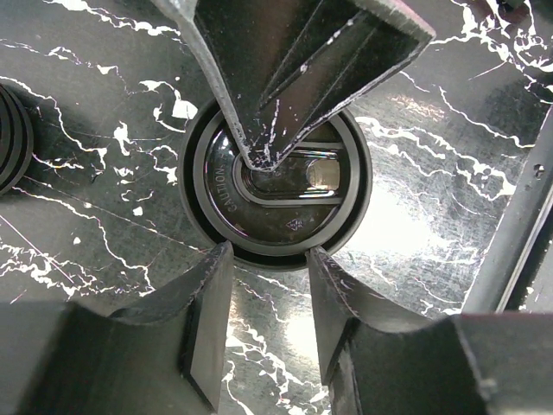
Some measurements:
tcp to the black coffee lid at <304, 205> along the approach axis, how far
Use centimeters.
1.3 cm
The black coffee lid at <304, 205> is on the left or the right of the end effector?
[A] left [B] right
B
